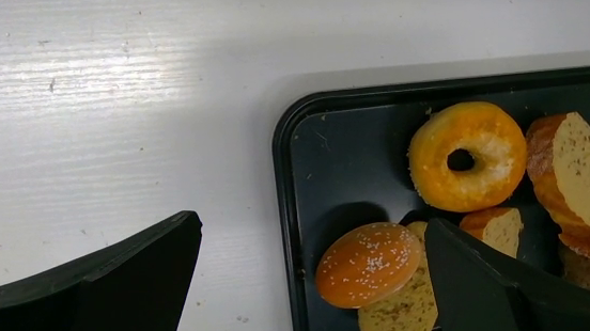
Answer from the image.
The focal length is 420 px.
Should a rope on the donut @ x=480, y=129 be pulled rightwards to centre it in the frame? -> No
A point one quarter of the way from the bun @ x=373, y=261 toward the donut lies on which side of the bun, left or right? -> Right
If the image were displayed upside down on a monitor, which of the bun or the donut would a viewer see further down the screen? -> The donut
